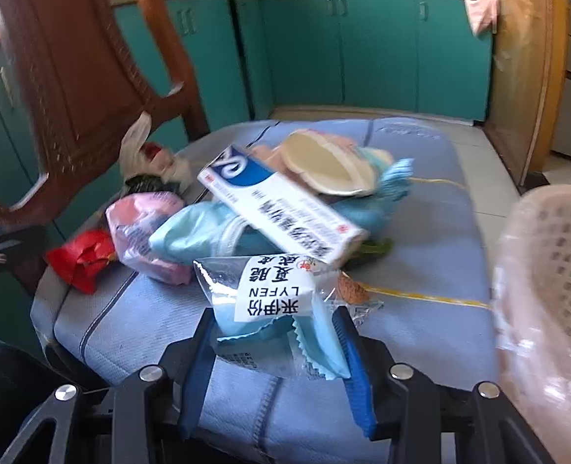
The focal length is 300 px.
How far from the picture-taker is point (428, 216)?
0.259 meters

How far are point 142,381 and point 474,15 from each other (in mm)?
1751

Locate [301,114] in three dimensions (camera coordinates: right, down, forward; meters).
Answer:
(0.094, -0.689, 1.682)

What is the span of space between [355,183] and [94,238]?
234 millimetres

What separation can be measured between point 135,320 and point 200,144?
1.046 feet

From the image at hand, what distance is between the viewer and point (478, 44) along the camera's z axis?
3.669 ft

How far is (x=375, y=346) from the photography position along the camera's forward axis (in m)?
0.089

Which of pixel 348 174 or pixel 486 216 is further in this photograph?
pixel 486 216

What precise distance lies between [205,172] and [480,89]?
5.624ft

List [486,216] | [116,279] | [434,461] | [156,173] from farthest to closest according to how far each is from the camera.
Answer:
[486,216] → [156,173] → [116,279] → [434,461]

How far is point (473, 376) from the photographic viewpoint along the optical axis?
14.3cm

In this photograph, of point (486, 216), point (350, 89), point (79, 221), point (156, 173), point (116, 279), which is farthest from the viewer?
point (350, 89)

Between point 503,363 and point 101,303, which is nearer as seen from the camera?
point 503,363

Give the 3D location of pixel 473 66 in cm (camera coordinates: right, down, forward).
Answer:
(100.6, -88.7, 121.5)

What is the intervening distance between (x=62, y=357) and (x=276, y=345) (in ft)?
0.840

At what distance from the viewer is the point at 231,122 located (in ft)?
4.258

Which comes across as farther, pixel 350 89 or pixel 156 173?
pixel 350 89

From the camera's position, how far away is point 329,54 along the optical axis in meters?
1.446

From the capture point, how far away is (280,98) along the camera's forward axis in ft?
5.616

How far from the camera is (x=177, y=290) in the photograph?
0.769 ft

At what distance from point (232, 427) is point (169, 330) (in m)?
0.087

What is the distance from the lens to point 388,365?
7.9cm

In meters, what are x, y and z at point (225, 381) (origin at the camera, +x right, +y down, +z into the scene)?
(-0.037, 0.092, 0.169)
